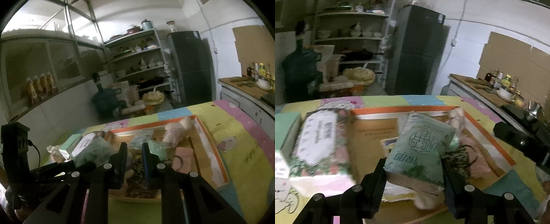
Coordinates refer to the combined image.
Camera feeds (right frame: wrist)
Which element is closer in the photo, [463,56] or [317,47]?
[317,47]

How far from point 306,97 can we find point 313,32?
1.113 metres

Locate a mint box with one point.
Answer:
[276, 142]

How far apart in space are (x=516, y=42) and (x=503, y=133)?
5.068ft

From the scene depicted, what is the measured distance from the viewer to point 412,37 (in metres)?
1.650

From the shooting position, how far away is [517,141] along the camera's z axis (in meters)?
0.110

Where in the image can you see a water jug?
(299, 70)

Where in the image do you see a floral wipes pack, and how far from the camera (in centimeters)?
(319, 140), 14.5 centimeters

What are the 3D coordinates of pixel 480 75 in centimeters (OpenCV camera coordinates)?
(83.1, -46.1, 149.3)

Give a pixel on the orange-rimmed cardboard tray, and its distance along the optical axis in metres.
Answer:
(397, 110), 0.305 metres

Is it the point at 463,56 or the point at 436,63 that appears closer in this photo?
the point at 463,56

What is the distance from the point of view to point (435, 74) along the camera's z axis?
224.6 cm

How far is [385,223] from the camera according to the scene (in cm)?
12.3

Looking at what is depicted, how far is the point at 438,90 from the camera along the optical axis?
2.262 meters

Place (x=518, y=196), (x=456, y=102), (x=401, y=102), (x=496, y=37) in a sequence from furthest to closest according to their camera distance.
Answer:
(x=496, y=37)
(x=456, y=102)
(x=401, y=102)
(x=518, y=196)

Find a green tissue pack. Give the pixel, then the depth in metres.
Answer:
(419, 146), 0.111 metres

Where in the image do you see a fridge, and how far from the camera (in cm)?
[419,52], 185.4 cm

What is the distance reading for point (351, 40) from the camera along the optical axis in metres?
1.666

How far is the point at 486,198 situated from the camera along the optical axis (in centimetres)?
6.0

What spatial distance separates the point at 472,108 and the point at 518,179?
0.313 metres

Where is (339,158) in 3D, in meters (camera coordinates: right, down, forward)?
(-0.085, 0.052, 0.135)

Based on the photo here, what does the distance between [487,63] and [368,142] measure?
5.353 ft

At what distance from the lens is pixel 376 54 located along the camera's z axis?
1.831 metres
